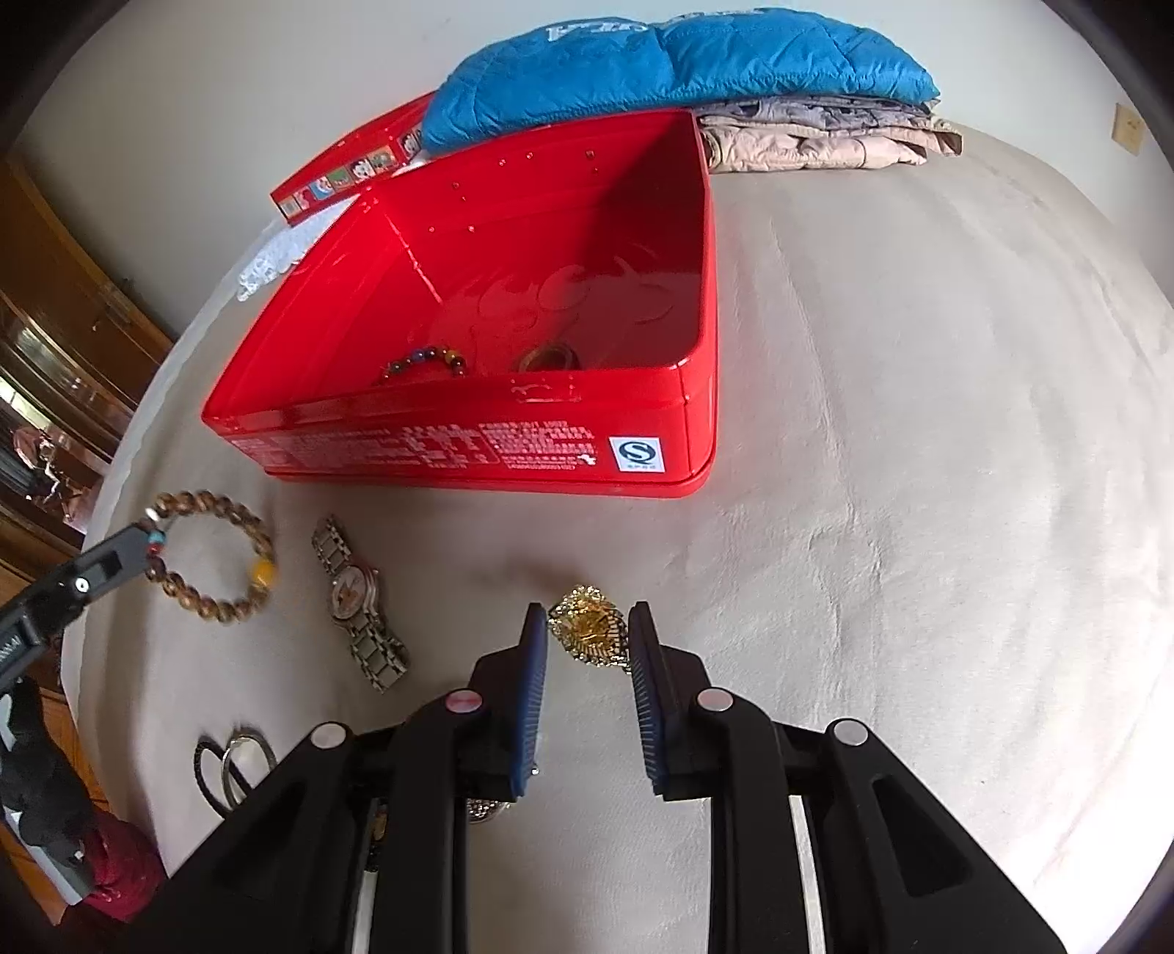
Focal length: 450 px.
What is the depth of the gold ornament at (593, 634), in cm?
13.6
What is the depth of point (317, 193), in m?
0.395
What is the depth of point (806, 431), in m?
0.159
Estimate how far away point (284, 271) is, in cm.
39.7
